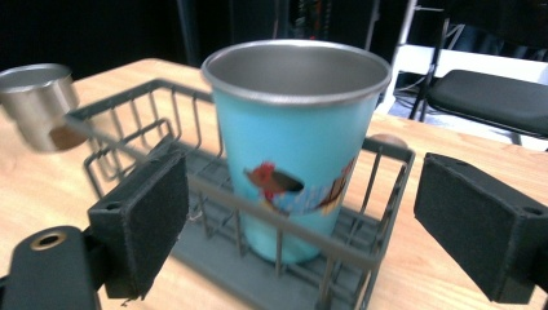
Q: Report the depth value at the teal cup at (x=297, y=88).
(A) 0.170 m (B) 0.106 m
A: (A)
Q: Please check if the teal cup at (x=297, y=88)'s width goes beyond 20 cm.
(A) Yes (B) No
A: (B)
